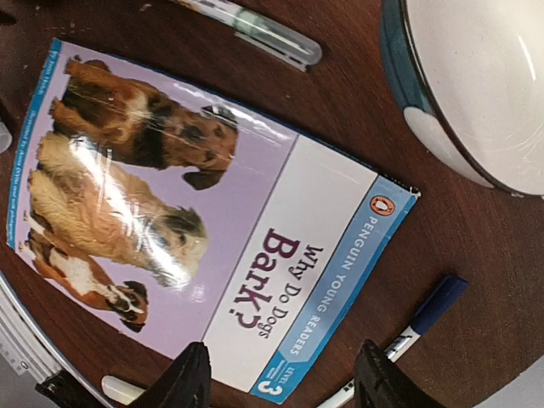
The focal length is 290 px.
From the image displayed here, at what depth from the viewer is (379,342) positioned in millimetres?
158

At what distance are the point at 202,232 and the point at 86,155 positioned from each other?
0.080m

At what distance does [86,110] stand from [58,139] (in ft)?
0.088

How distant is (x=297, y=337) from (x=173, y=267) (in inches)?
3.05

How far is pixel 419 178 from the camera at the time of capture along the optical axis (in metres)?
0.135

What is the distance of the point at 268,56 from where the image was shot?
5.00 inches

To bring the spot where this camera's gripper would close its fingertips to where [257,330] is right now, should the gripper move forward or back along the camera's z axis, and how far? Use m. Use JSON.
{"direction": "forward", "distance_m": 0.055}

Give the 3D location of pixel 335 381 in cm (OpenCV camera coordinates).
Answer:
(4.0, 12.1, 16.6)

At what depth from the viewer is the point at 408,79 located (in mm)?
76

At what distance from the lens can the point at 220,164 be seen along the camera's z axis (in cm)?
13.4

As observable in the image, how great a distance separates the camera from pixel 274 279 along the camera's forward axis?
142mm

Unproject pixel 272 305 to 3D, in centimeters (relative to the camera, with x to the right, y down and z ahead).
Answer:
(-0.2, 5.4, 14.5)

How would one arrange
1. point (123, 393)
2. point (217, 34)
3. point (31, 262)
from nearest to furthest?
1. point (217, 34)
2. point (31, 262)
3. point (123, 393)

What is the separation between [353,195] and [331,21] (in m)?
0.087

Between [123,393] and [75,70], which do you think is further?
[123,393]

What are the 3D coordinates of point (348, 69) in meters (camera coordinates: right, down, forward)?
(0.035, -0.064, 0.126)

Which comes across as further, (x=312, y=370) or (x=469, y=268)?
(x=312, y=370)

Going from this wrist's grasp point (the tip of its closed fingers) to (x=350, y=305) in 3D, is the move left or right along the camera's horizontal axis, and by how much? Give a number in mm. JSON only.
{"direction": "right", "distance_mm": 38}

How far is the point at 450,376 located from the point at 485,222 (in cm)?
12.3

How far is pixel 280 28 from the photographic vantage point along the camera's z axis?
0.382 feet

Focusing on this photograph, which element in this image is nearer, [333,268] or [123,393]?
[333,268]

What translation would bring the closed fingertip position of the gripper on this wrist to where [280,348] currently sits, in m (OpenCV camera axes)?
(0.001, 0.028, 0.057)

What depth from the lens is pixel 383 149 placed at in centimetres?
13.4

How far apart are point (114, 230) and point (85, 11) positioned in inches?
5.42

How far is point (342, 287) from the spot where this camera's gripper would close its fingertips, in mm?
60

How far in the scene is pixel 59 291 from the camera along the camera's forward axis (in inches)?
6.56

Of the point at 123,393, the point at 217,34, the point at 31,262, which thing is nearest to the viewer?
the point at 217,34
